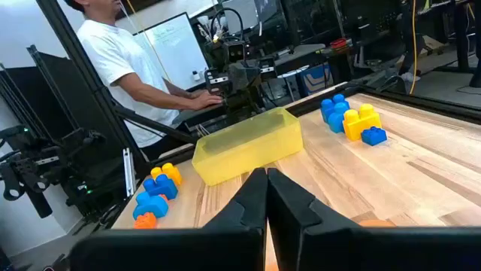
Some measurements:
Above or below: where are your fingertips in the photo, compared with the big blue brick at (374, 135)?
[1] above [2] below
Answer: [2]
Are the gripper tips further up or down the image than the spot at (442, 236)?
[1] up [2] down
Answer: [1]
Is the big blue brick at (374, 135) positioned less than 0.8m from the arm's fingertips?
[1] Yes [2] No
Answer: [1]
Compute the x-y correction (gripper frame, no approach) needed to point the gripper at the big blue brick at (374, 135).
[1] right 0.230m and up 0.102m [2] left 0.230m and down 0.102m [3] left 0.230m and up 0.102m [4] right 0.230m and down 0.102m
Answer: [4]
